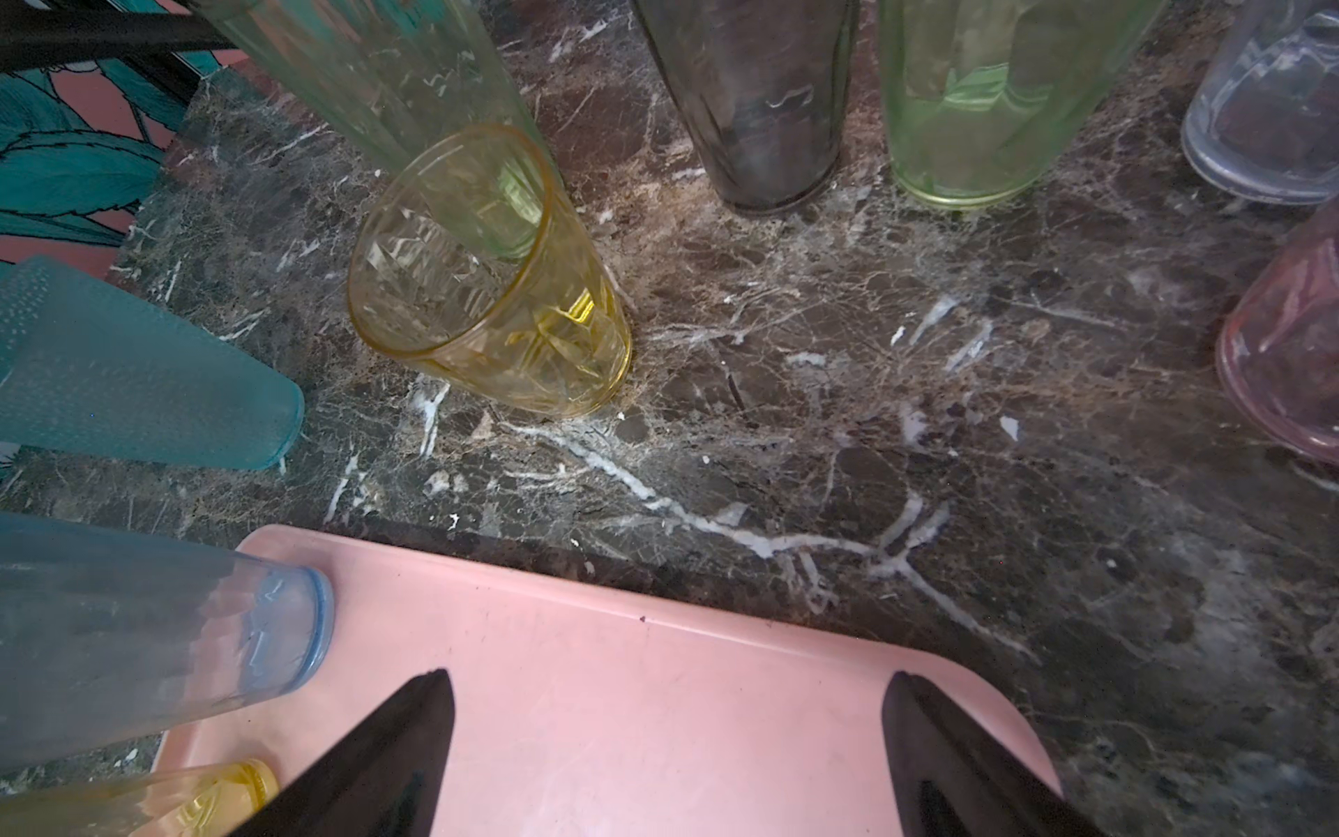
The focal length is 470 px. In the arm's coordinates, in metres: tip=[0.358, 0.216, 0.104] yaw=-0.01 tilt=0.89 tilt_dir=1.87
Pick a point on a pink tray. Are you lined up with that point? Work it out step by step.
Pink tray: at (648, 716)
Going straight down, the gripper lands at: (744, 668)
Offset right in the picture ≈ -0.037 m
Offset up in the picture ≈ -0.016 m
Picture right, in the arm's axes = (cos(yaw), sin(yaw)) = (cos(-0.01), sin(-0.01)) = (1.000, -0.010)
Picture up, in the arm's axes = (-sin(yaw), cos(yaw)) = (0.010, 1.000)
Move = offset right × picture right + offset up × picture up = -0.037 × (1.000, -0.010) + (-0.016) × (0.010, 1.000) = (-0.037, -0.016) m
Goal = tip + move = (0.358, 0.216) + (-0.037, -0.016) = (0.321, 0.200) m
Distance to move = √((-0.037)² + (-0.016)²) = 0.040 m
Lined up (within 0.02 m)? 0.040 ≥ 0.02, so no
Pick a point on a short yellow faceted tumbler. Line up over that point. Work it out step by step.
Short yellow faceted tumbler: at (439, 303)
Going straight down, the gripper lands at: (744, 668)
Offset right in the picture ≈ -0.104 m
Offset up in the picture ≈ 0.129 m
Picture right, in the arm's axes = (cos(yaw), sin(yaw)) = (cos(-0.01), sin(-0.01)) = (1.000, -0.010)
Picture up, in the arm's axes = (-sin(yaw), cos(yaw)) = (0.010, 1.000)
Move = offset right × picture right + offset up × picture up = -0.104 × (1.000, -0.010) + 0.129 × (0.010, 1.000) = (-0.103, 0.130) m
Goal = tip + move = (0.358, 0.216) + (-0.103, 0.130) = (0.255, 0.346) m
Distance to move = √((-0.103)² + 0.130²) = 0.166 m
Lined up already (within 0.02 m)? 0.166 ≥ 0.02, so no
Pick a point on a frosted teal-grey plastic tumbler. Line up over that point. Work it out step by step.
Frosted teal-grey plastic tumbler: at (118, 381)
Going straight down, the gripper lands at: (744, 668)
Offset right in the picture ≈ -0.265 m
Offset up in the picture ≈ 0.112 m
Picture right, in the arm's axes = (cos(yaw), sin(yaw)) = (cos(-0.01), sin(-0.01)) = (1.000, -0.010)
Picture up, in the arm's axes = (-sin(yaw), cos(yaw)) = (0.010, 1.000)
Move = offset right × picture right + offset up × picture up = -0.265 × (1.000, -0.010) + 0.112 × (0.010, 1.000) = (-0.264, 0.115) m
Goal = tip + move = (0.358, 0.216) + (-0.264, 0.115) = (0.094, 0.331) m
Distance to move = √((-0.264)² + 0.115²) = 0.288 m
Lined up already (within 0.02 m)? 0.288 ≥ 0.02, so no
